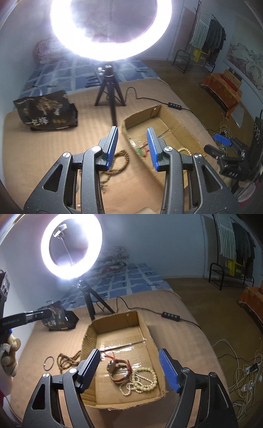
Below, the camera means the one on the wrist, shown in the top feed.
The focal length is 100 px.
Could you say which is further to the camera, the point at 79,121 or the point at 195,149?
the point at 79,121

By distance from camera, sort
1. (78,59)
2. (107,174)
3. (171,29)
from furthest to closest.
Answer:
1. (171,29)
2. (78,59)
3. (107,174)

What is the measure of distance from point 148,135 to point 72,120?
10.62 inches

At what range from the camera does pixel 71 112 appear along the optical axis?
0.264 m

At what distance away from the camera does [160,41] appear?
1545 millimetres

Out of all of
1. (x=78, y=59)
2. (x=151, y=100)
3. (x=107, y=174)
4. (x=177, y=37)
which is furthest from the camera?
(x=177, y=37)

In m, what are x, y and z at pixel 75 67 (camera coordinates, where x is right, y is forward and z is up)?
(-0.401, 0.606, 0.256)

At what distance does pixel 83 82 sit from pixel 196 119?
2.003 ft

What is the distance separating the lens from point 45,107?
0.218 metres

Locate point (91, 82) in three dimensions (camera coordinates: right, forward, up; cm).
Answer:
(-21.4, 50.7, 11.4)

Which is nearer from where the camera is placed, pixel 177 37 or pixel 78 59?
pixel 78 59

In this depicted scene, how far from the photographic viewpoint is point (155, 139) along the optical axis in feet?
0.298

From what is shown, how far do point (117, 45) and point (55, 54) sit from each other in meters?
0.853

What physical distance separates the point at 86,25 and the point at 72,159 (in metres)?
0.226

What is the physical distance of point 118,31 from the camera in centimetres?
17.5

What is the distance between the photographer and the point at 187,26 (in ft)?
4.582

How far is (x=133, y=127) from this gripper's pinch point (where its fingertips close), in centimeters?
21.0

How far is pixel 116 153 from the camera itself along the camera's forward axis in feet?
0.856

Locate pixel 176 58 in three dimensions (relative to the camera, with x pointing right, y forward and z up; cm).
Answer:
(97.5, 189.8, 98.4)

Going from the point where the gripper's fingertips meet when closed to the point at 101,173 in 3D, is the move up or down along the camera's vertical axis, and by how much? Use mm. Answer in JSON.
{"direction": "down", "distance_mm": 154}

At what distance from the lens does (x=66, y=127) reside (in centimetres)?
28.5

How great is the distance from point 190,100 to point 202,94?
0.363 metres

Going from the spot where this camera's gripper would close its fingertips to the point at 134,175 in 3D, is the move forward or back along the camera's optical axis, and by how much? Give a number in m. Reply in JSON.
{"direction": "forward", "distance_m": 0.097}

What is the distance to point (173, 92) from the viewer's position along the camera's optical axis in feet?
1.778

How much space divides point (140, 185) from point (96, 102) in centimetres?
32.3

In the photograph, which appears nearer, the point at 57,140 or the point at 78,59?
the point at 57,140

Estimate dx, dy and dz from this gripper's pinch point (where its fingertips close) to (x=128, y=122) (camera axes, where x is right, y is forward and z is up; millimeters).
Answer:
(-11, 175, -22)
